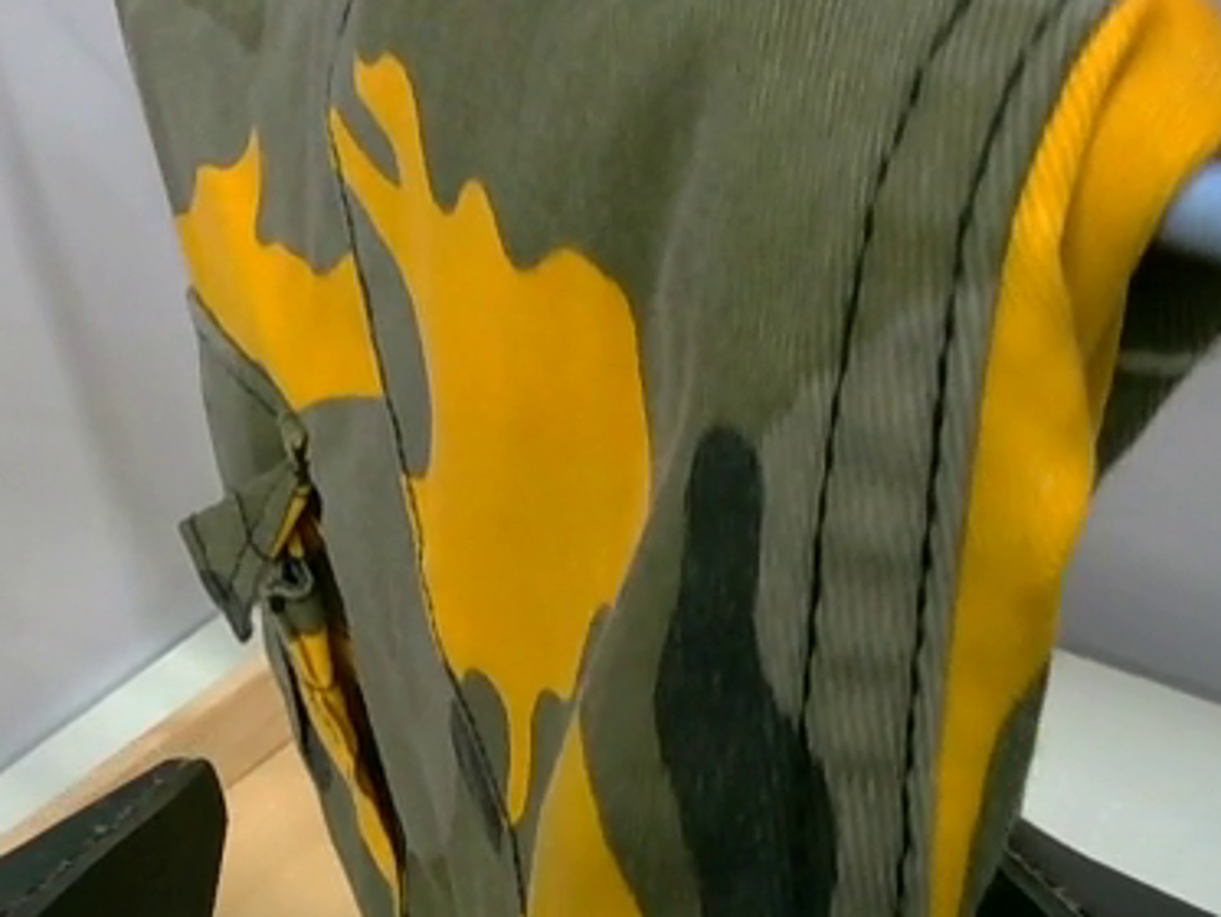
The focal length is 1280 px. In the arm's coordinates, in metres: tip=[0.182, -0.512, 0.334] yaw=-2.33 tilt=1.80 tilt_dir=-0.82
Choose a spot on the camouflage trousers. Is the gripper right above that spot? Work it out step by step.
Camouflage trousers: pixel (610, 492)
Going straight down, the gripper lands at: (535, 788)
Offset right in the image ~ 0.019 m
Offset up in the image ~ -0.014 m, ignoring height (the point only appears above the landing spot because of the viewpoint)
Image right, in the arm's axes = (cos(yaw), sin(yaw)) = (cos(-2.33), sin(-2.33)) = (-0.688, -0.725)
Image up, in the arm's axes = (-sin(yaw), cos(yaw)) = (0.725, -0.688)
Move = offset right * image right + offset up * image up = 0.019 * (-0.688, -0.725) + (-0.014) * (0.725, -0.688) = (-0.023, -0.004) m
Goal = tip + move = (0.182, -0.512) + (-0.023, -0.004) = (0.159, -0.516) m
Distance to move = sqrt((-0.023)**2 + (-0.004)**2) = 0.023 m
Lined up (within 0.02 m)? 0.023 >= 0.02, so no
